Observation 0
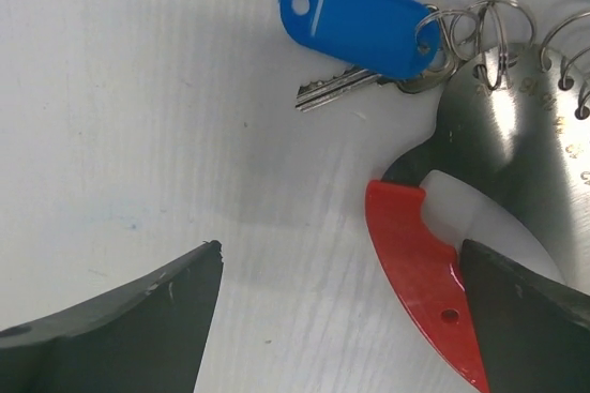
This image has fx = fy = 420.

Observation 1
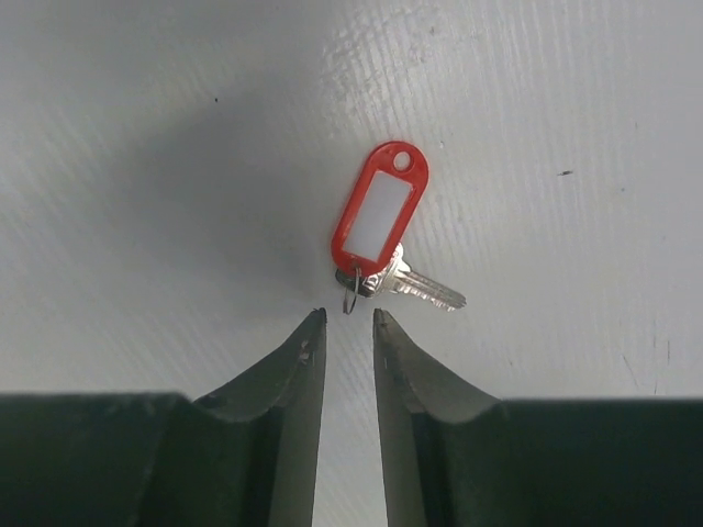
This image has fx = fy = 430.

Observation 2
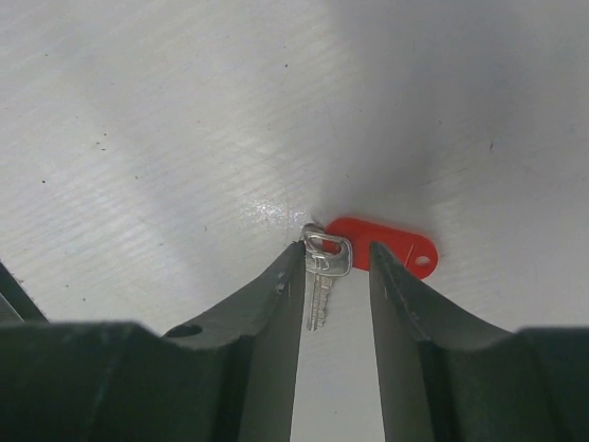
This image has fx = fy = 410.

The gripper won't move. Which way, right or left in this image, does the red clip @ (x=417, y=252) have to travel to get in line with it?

Left.

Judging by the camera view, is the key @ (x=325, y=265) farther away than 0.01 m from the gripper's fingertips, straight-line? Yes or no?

Yes.

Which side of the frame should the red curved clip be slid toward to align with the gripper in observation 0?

Left.

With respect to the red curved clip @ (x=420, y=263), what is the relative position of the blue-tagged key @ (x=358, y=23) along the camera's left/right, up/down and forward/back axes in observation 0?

Left: 0.023 m; up: 0.076 m; back: 0.027 m.

